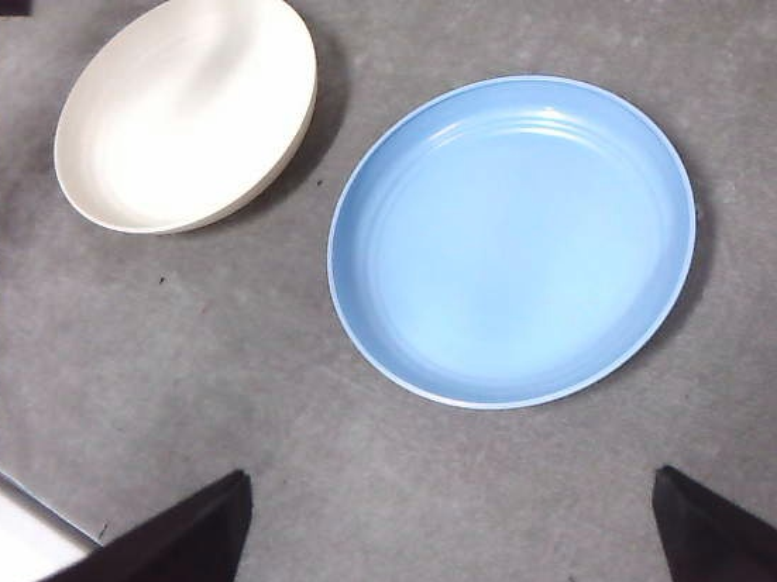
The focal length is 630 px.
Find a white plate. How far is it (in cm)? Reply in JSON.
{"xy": [188, 114], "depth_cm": 45.3}
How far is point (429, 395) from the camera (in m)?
0.328
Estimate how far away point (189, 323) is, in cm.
40.2
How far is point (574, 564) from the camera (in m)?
0.302
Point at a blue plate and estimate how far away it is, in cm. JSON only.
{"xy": [511, 238], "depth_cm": 36.2}
